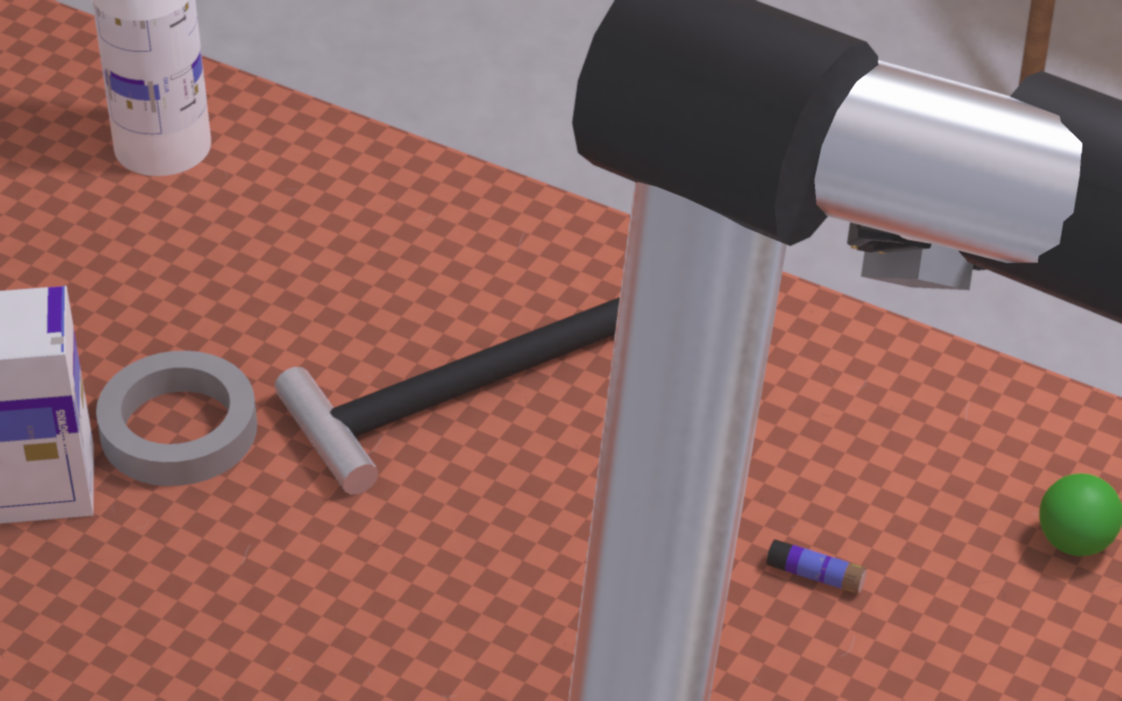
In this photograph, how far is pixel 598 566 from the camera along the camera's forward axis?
1.326 meters

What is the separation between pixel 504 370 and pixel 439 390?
51mm

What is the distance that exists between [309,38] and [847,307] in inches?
62.10

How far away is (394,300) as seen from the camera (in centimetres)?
202.3

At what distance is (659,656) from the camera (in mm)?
1335

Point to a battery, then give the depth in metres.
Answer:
(816, 566), 1.813 metres

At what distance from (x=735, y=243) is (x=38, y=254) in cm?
98.4

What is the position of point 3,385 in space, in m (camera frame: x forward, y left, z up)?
(1.772, 0.362, -0.022)

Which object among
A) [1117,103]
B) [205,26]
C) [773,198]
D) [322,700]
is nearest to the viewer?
[773,198]

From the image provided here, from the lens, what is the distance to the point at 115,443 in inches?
74.12

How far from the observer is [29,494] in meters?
1.845

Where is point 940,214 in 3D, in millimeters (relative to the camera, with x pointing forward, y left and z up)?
(1191, -165, 59)

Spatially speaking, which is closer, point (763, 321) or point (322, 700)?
point (763, 321)

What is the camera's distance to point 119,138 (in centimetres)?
211.6

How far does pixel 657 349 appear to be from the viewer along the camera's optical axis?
4.048 feet

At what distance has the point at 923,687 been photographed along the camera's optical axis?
1.759m

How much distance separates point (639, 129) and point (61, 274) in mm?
966

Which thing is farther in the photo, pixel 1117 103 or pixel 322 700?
pixel 322 700
